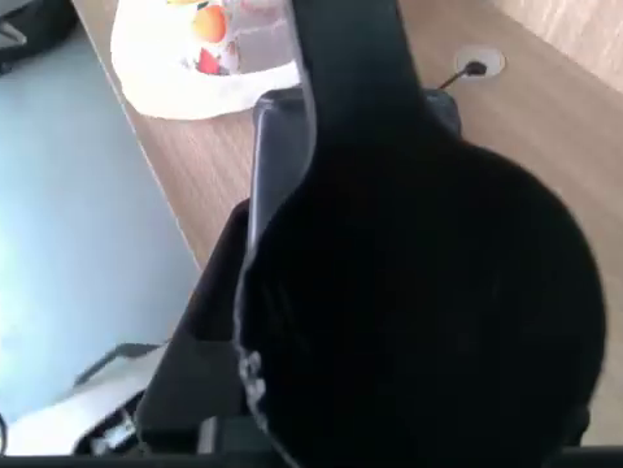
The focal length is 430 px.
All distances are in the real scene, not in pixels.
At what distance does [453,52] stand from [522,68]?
80 mm

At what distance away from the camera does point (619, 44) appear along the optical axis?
401mm

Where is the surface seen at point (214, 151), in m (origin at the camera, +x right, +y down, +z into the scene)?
(-0.109, -0.093, 0.474)

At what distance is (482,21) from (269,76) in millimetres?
283

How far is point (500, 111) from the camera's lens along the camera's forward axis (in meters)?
0.472

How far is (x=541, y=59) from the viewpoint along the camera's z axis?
47.8cm

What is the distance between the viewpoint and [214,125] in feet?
1.617

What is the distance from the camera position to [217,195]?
0.444 meters

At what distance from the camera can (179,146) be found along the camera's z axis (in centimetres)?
48.2

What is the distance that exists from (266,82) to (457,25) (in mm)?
271

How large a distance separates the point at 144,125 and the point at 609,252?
1.643 ft

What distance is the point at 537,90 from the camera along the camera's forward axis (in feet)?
1.586

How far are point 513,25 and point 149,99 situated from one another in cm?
43.0

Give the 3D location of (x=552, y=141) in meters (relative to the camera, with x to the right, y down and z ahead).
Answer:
(0.248, -0.096, 0.447)

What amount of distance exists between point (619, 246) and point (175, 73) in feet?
1.503

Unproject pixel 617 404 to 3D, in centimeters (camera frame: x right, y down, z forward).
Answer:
(22.6, 12.7, 32.3)

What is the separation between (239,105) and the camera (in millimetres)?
489

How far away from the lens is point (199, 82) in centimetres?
45.2
